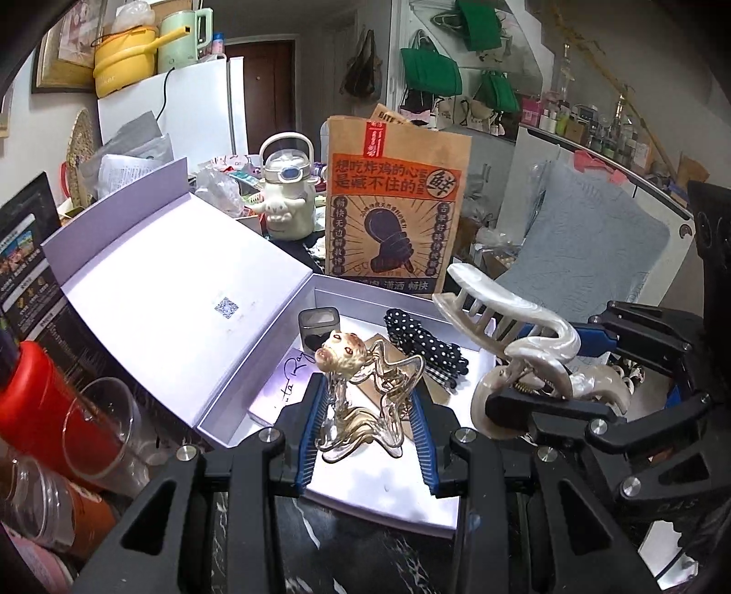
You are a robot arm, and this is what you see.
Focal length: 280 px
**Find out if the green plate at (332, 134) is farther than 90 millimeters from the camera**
not in view

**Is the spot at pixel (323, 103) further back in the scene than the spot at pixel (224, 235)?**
yes

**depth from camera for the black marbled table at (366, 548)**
165 millimeters

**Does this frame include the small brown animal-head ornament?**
yes

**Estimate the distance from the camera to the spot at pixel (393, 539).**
172 millimeters

